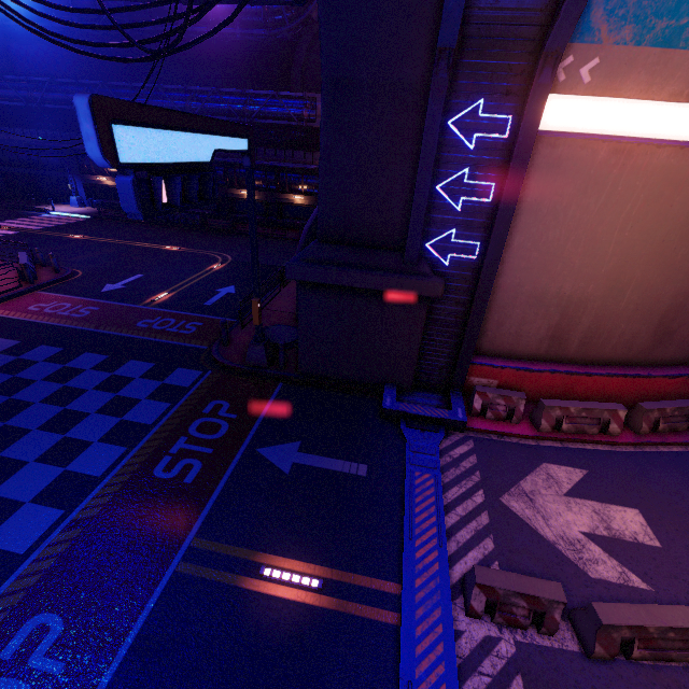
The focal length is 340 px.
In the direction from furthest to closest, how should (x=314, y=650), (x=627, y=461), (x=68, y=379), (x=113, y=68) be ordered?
(x=113, y=68) > (x=68, y=379) > (x=627, y=461) > (x=314, y=650)

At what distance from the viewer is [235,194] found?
108 ft

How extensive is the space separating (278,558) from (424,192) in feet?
29.3

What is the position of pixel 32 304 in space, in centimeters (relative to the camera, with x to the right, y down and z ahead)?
(-1420, -184, 1570)

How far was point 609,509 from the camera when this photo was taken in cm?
823

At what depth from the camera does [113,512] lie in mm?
7309

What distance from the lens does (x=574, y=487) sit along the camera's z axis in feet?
28.7

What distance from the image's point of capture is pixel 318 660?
5426 millimetres

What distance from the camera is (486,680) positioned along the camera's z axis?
5355mm

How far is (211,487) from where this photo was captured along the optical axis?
802cm

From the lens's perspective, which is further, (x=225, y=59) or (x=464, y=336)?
(x=225, y=59)

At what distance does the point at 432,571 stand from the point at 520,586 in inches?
61.1

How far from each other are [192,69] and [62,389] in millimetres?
42881

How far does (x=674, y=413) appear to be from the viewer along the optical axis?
1050 centimetres

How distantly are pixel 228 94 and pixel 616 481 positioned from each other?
36546 millimetres

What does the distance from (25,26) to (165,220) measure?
22.7 m

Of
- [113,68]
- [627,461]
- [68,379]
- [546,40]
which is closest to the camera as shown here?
[546,40]

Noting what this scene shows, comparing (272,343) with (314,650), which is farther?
(272,343)

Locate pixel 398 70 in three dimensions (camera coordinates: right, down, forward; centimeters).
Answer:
(123, -622, 782)

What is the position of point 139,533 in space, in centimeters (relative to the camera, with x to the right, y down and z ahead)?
(-415, 382, 697)

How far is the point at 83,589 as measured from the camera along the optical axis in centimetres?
605

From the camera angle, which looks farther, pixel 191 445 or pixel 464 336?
pixel 464 336

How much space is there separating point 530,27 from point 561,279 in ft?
19.9
